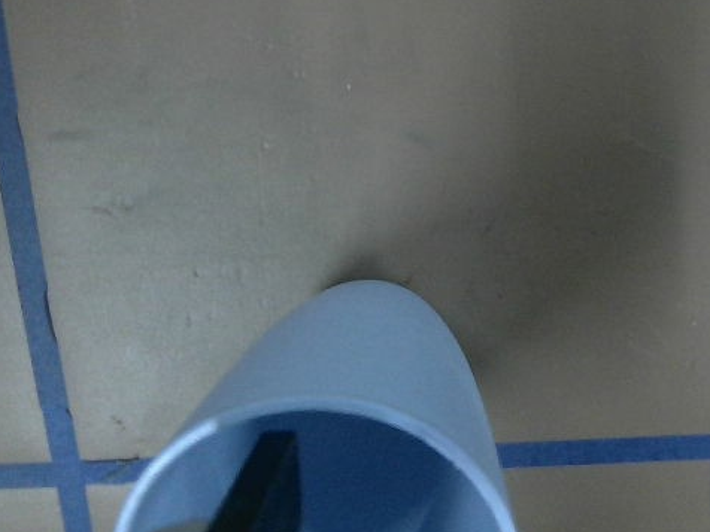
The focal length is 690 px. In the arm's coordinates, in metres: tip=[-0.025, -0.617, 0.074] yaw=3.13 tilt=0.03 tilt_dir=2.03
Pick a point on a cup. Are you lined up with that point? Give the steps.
Cup: pixel (364, 359)
Going straight down, the gripper lands at: (501, 443)
Error right in the picture ≈ -0.031 m
Error up in the picture ≈ 0.021 m
Picture right, in the arm's axes = (cos(yaw), sin(yaw)) = (cos(3.13), sin(3.13)) = (-1.000, 0.012)
Picture up, in the arm's axes = (-sin(yaw), cos(yaw)) = (-0.012, -1.000)
Move = error right × picture right + error up × picture up = -0.031 × (-1.000, 0.012) + 0.021 × (-0.012, -1.000) = (0.031, -0.021) m
Target = tip + move = (-0.025, -0.617) + (0.031, -0.021) = (0.006, -0.638) m
Distance to move = √(0.031² + (-0.021)²) = 0.037 m
Lined up (within 0.02 m)? 0.037 ≥ 0.02, so no
